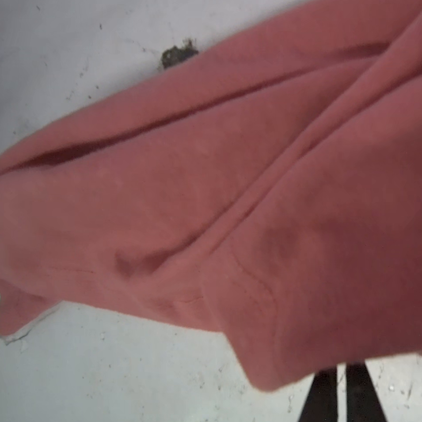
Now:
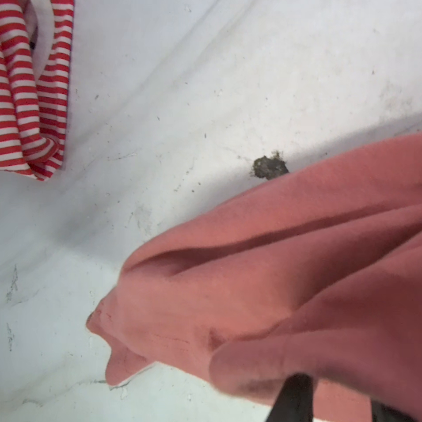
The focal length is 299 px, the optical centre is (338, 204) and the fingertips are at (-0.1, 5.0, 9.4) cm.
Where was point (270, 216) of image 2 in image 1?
[171, 93]
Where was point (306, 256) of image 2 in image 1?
[212, 131]
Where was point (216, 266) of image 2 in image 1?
[102, 153]
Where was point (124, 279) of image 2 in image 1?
out of view
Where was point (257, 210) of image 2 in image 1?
[155, 88]
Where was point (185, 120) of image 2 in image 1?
[74, 8]
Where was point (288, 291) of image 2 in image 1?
[195, 179]
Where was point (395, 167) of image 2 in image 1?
[318, 30]
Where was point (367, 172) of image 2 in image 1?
[286, 39]
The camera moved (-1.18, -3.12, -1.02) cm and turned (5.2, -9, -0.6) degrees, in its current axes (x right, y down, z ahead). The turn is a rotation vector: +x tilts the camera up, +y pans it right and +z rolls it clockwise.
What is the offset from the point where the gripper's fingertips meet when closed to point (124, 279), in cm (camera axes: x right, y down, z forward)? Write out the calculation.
Same point in image 1: out of view, so can't triangulate
Estimated depth ~ 14.7 cm
Right of the camera ~ -10.6 cm
Down from the camera ~ 3.4 cm
From the fingertips = (right, down, depth) - fingertips = (-10.6, 3.4, 14.7) - (-0.1, 5.0, 9.4) = (-10.5, -1.6, 5.3) cm
Is that point where the fingertips would close? no
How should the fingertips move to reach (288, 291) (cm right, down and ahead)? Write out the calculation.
Same point in image 1: (195, 179)
Lens distortion: small
With the camera's turn undone = (195, 179) rotated by (-5.2, 9, 0.6) degrees = (250, 206)
Shift in y = 206 - 291 = -85 px
Pixels from centre = 206 - 204 = 2 px
Depth = (focal length * move down - pixels from centre * move ahead) / shift = (299 * (-3.12) - 2 * (-1.02)) / (-85) = (-932.88 - (-2.04)) / (-85) = -930.84 / (-85) = 11.0 cm
Right of the camera ~ -1.8 cm
Down from the camera ~ 3.0 cm
From the fingertips = (right, down, depth) - fingertips = (-1.8, 3.0, 11.0) - (-0.1, 5.0, 9.4) = (-1.7, -2.0, 1.6) cm
Is that point where the fingertips would close? no
